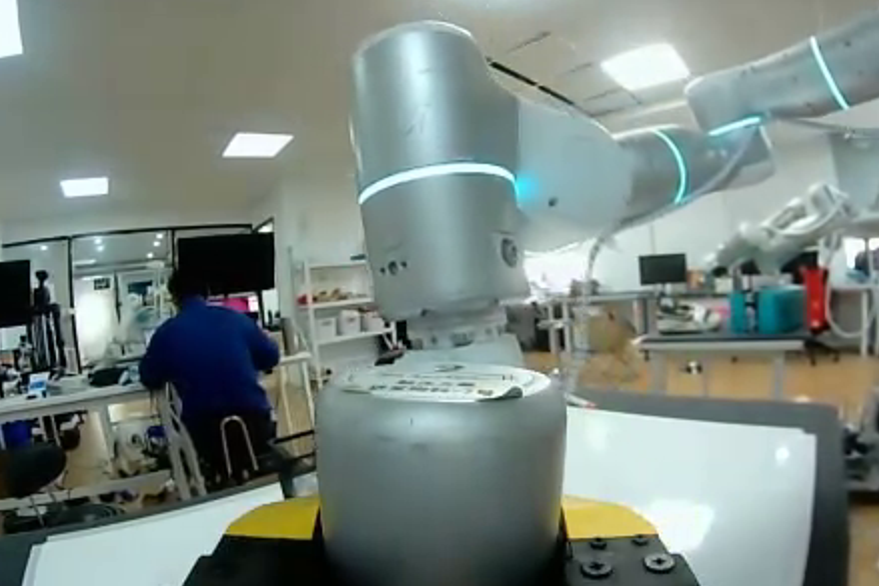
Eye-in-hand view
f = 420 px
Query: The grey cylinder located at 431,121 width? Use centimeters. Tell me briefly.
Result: The width of the grey cylinder located at 431,121 is 9.4 centimeters.
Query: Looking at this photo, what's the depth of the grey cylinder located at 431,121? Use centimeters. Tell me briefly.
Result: The estimated depth of the grey cylinder located at 431,121 from the camera is 21.8 centimeters.
